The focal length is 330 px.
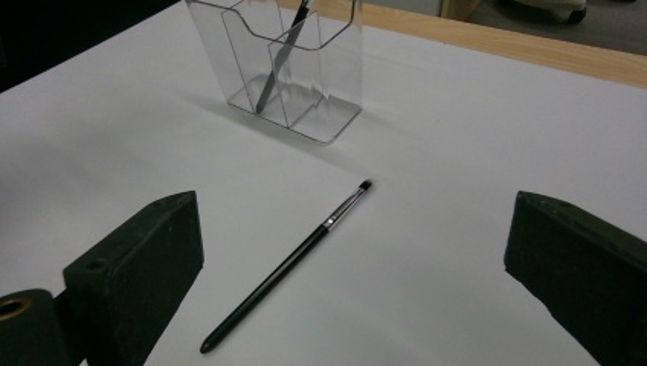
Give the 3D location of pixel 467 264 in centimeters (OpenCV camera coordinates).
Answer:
(8.8, 5.0, 20.0)

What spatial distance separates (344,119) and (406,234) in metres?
0.114

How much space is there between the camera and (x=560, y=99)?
284 millimetres

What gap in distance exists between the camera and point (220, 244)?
227 mm

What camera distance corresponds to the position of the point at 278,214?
0.238 m

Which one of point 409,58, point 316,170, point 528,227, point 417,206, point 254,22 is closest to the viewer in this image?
point 528,227

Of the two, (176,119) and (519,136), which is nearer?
(519,136)

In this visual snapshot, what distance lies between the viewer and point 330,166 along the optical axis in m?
0.262

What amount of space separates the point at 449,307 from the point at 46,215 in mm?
301

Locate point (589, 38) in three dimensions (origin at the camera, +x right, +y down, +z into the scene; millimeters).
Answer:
(1121, -605, 1383)

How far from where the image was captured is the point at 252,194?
25.2 centimetres

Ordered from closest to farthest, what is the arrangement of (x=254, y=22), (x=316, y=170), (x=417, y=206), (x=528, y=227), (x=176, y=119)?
1. (x=528, y=227)
2. (x=417, y=206)
3. (x=316, y=170)
4. (x=254, y=22)
5. (x=176, y=119)

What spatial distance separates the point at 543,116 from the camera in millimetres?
273

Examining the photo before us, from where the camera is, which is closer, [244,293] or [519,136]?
[244,293]

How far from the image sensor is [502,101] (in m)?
0.290

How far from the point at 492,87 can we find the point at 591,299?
277mm

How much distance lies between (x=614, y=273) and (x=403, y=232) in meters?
0.154

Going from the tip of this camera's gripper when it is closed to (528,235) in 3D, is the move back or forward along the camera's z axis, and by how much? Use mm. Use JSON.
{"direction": "back", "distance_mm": 27}

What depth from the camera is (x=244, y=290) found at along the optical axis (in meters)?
0.204

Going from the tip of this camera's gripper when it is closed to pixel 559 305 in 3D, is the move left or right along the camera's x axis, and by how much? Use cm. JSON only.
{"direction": "right", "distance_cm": 4.8}

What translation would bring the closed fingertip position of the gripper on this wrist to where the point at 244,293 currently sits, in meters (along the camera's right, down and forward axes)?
(-0.057, 0.061, 0.091)

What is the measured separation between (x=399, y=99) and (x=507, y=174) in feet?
0.380

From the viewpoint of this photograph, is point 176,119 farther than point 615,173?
Yes

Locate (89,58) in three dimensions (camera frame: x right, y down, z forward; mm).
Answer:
(-299, -159, 421)

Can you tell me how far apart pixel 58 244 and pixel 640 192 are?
0.406m

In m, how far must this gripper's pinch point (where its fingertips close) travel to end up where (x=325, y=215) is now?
0.122

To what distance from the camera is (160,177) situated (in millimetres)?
274
